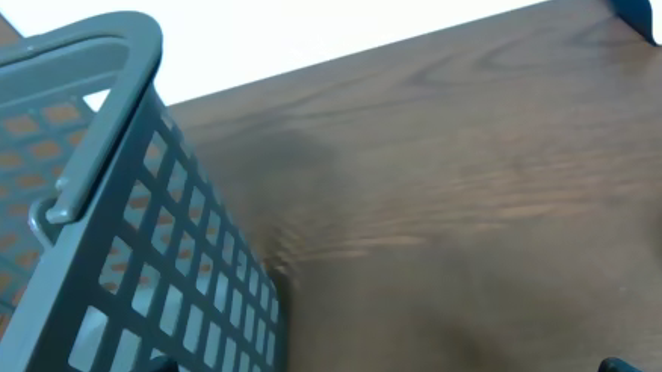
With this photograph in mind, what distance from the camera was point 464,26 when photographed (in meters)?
0.67

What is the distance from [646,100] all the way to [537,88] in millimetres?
113

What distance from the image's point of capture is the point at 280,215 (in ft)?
1.85

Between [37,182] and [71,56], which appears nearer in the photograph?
[71,56]

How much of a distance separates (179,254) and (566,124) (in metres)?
0.40

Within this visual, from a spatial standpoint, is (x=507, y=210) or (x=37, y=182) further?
(x=507, y=210)

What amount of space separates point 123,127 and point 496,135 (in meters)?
0.40

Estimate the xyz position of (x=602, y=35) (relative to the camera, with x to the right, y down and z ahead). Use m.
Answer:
(0.324, -0.180, 0.561)

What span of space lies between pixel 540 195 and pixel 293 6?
425 millimetres

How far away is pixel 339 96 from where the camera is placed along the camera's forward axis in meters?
0.67

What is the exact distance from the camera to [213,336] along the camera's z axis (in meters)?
0.31

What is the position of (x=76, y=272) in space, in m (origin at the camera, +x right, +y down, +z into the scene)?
(-0.094, 0.033, 0.191)

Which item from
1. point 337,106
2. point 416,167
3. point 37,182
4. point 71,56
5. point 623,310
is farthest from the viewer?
point 337,106

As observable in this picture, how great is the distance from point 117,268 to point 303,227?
301 millimetres

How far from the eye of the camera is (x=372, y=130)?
599 mm

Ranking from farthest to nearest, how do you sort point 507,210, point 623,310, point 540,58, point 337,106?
point 337,106, point 540,58, point 507,210, point 623,310

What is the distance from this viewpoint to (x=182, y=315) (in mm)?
276

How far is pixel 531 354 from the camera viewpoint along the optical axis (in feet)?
1.19

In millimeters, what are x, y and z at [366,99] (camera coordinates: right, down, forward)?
(48, -112, 643)

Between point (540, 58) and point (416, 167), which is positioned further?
point (540, 58)

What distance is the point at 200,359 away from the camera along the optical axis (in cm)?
29.0

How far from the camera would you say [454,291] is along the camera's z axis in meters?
0.42

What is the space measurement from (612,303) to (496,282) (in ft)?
0.31
